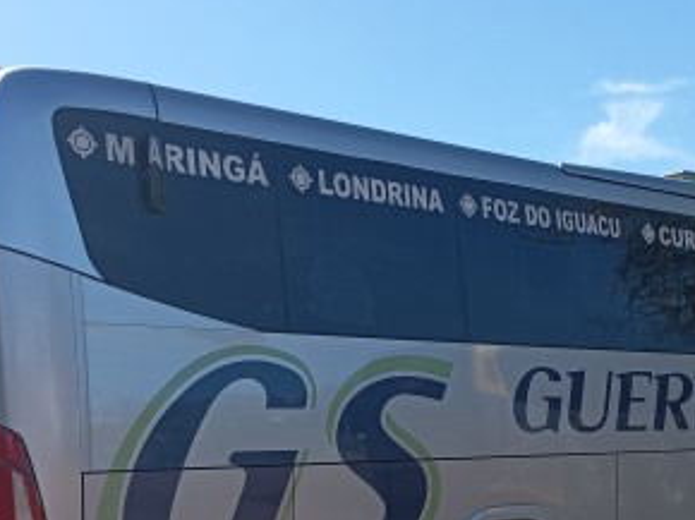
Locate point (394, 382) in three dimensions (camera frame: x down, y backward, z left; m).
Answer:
(0.77, -8.16, -0.29)

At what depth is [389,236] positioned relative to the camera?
8398 millimetres

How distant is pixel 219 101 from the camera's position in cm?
783

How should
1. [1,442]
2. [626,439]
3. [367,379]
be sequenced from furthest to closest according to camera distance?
1. [626,439]
2. [367,379]
3. [1,442]

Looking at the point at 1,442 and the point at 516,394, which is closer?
the point at 1,442

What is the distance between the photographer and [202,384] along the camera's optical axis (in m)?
7.25

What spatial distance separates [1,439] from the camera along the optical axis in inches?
263

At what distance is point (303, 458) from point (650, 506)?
328 centimetres

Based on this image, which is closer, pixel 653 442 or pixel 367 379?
pixel 367 379

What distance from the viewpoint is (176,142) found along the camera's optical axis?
7.51m

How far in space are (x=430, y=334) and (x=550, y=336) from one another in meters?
1.13

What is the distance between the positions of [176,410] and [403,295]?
188 cm

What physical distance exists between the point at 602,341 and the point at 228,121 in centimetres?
335

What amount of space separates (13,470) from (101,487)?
1.47 ft

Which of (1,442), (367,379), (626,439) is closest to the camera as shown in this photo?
(1,442)

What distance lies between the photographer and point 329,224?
8.09 metres

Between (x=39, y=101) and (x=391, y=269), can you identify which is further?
(x=391, y=269)

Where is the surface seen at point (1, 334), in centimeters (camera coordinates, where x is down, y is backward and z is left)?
(38, -674, 173)

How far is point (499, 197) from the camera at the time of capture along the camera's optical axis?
9.15 m

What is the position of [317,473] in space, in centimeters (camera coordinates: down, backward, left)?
(125, -766, 18)

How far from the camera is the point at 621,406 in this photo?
949cm

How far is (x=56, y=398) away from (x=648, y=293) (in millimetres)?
4909

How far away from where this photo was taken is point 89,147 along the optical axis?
7.17 metres
